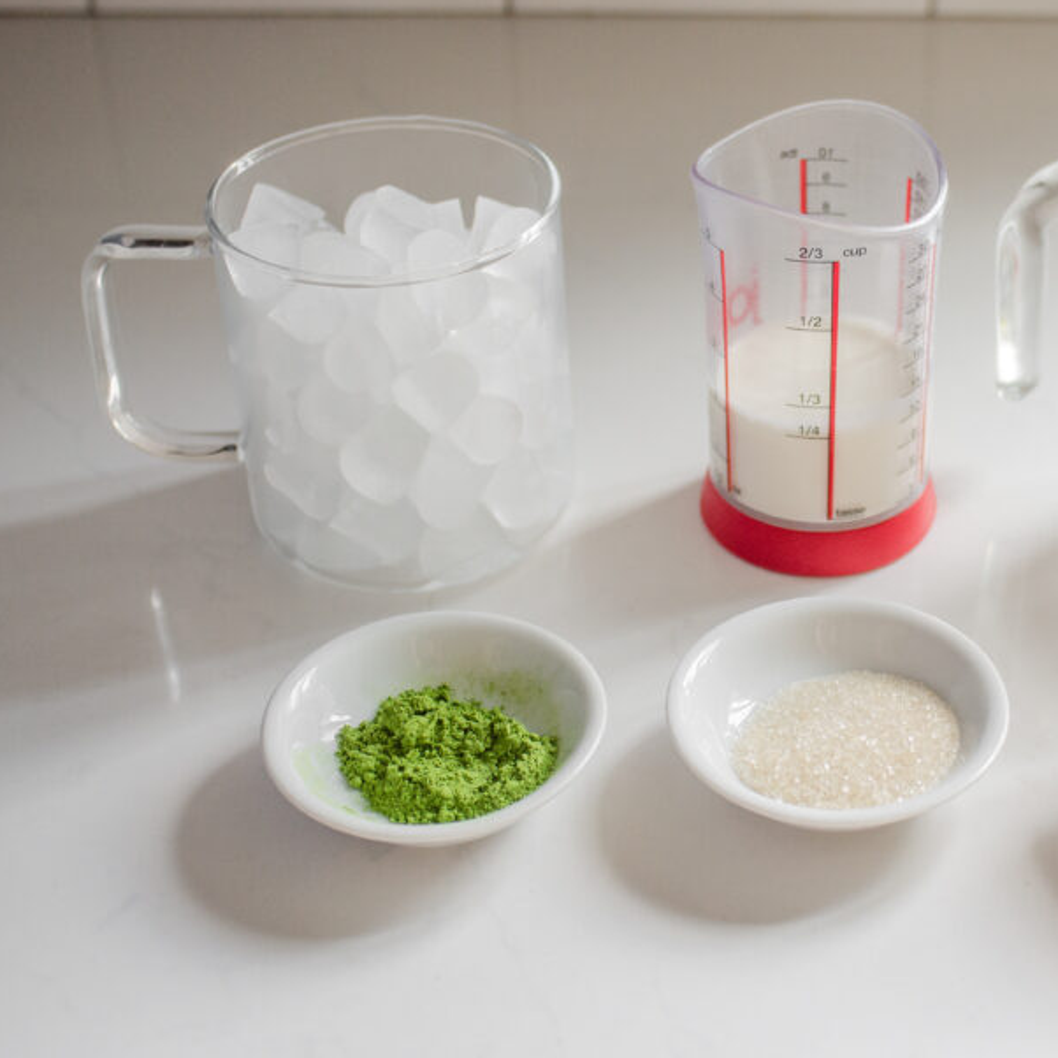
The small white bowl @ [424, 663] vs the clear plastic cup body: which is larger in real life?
the clear plastic cup body

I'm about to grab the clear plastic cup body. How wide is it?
about 57 mm

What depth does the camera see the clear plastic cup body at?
about 648 mm

